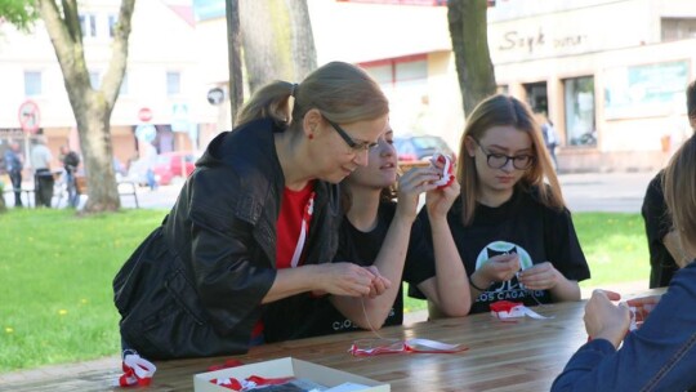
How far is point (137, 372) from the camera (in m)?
2.559
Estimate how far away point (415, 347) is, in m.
2.859
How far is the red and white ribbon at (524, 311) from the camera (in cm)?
344.5
